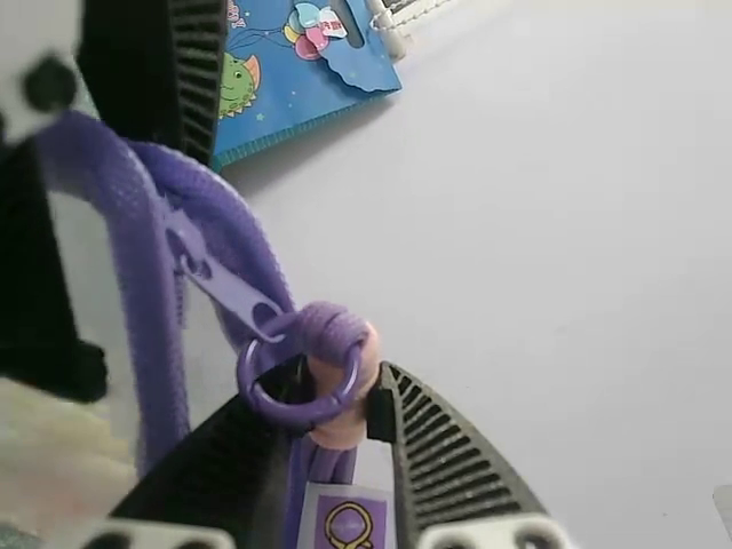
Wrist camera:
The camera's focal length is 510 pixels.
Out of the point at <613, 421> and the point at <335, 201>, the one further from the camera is the point at <335, 201>.
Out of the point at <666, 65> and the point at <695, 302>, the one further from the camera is the point at <666, 65>.
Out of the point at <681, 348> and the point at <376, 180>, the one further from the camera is the point at <376, 180>.
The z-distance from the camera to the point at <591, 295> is 491 mm.
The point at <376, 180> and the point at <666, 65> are 325 mm apart.
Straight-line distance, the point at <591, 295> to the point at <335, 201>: 292 mm.
